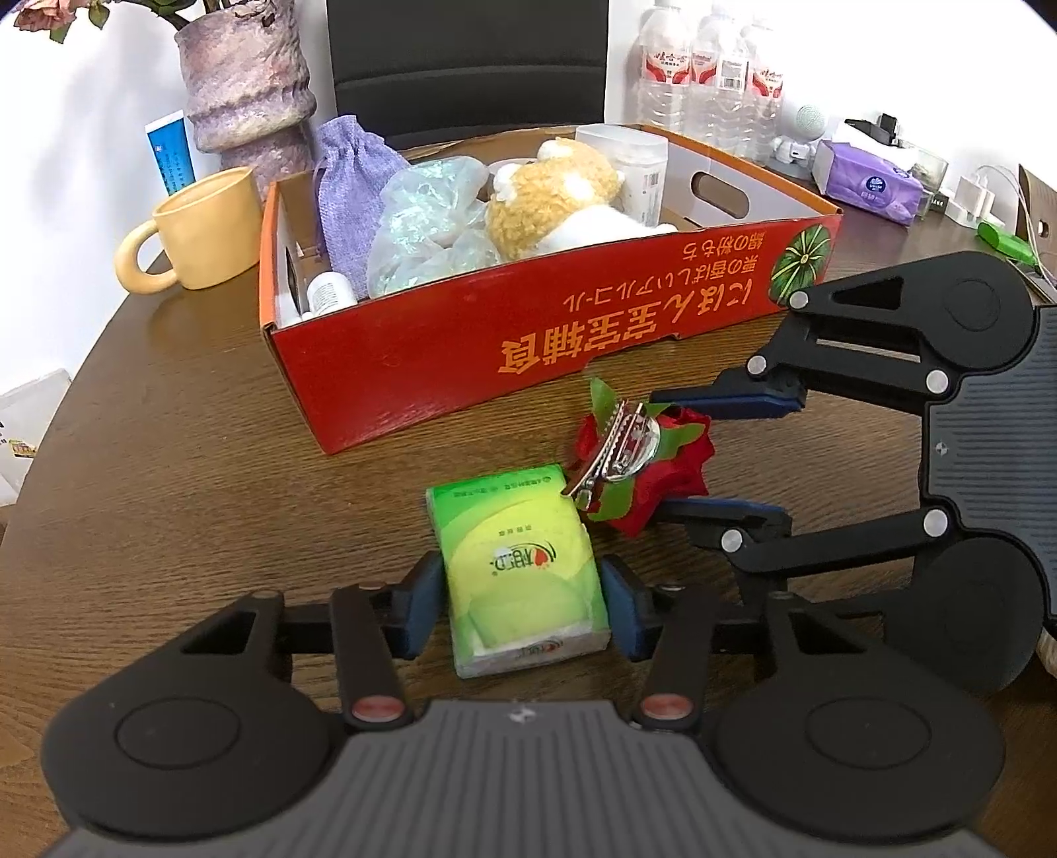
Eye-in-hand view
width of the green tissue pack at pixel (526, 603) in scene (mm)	45
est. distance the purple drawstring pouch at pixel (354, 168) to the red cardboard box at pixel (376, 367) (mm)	192
